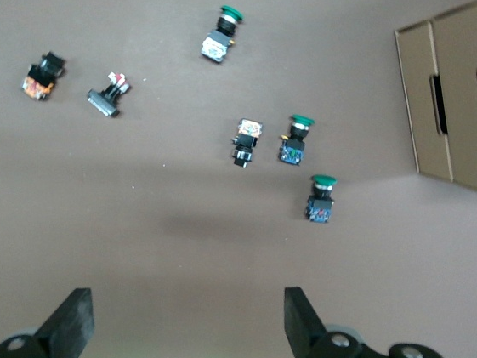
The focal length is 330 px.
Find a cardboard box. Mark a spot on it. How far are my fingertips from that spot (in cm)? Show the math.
Where the fingertips would meet: pixel (185, 301), depth ≈ 16.4 cm
Cardboard box: pixel (436, 48), depth ≈ 44.5 cm
Ahead = object depth - fingertip depth = 44.5 - 16.4 = 28.1 cm
Right of the fingertips ≈ 32.5 cm
Down from the fingertips ≈ -24.2 cm
Total distance = sqrt(ahead^2 + right^2 + down^2) = sqrt(28.1^2 + 32.5^2 + (-24.2)^2) = 49.3 cm
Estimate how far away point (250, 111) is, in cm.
55.0
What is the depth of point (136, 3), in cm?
51.5
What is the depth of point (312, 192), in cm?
58.0
